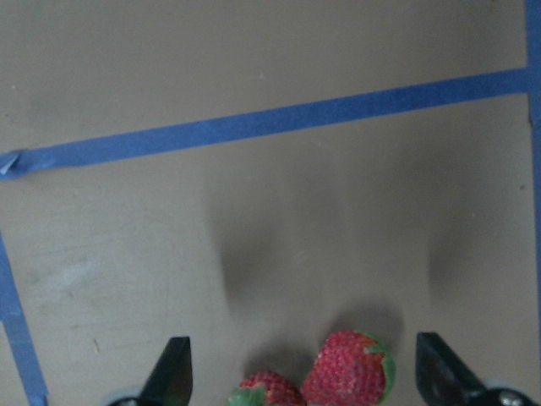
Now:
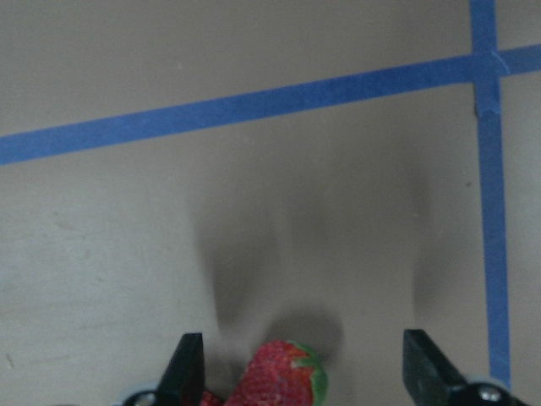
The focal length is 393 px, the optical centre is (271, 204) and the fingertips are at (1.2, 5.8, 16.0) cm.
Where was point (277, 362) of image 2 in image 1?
[351, 348]
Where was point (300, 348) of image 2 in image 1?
[369, 336]
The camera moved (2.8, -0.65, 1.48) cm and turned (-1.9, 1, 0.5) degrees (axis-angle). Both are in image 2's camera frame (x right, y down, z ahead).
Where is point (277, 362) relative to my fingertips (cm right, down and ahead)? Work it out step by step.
In image 1: (351, 348)
Lens distortion: small
Corrected for the turn = (351, 348) rotated by (1.9, -1, -0.5) degrees = (344, 332)
Shift in x = 344 - 277 = 67 px
Pixels from centre = 344 - 271 = 73 px
Depth = (focal length * move right - pixels from centre * move ahead) / shift = (393 * 2.8 - 73 * 1.48) / 67 = (1100.4 - 108.04) / 67 = 992.36 / 67 = 14.8 cm
Right of the camera = (x - centre x) * depth / focal length = (277 - 271) * 14.8 / 393 = 0.2 cm
Down from the camera = (y - centre y) * depth / focal length = (362 - 204) * 14.8 / 393 = 6.0 cm
From the fingertips = (right, down, depth) - fingertips = (0.2, 6.0, 14.8) - (1.2, 5.8, 16.0) = (-1.0, 0.2, -1.2) cm
Between the fingers? yes
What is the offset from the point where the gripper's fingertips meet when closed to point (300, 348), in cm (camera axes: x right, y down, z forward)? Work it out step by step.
In image 1: (369, 336)
Lens distortion: small
Corrected for the turn = (369, 336) rotated by (1.9, -1, -0.5) degrees = (362, 320)
Shift in x = 362 - 300 = 62 px
Pixels from centre = 362 - 271 = 91 px
Depth = (focal length * move right - pixels from centre * move ahead) / shift = (393 * 2.8 - 91 * 1.48) / 62 = (1100.4 - 134.68) / 62 = 965.72 / 62 = 15.6 cm
Right of the camera = (x - centre x) * depth / focal length = (300 - 271) * 15.6 / 393 = 1.2 cm
Down from the camera = (y - centre y) * depth / focal length = (348 - 204) * 15.6 / 393 = 5.7 cm
From the fingertips = (right, down, depth) - fingertips = (1.2, 5.7, 15.6) - (1.2, 5.8, 16.0) = (0.0, -0.1, -0.4) cm
Between the fingers? yes
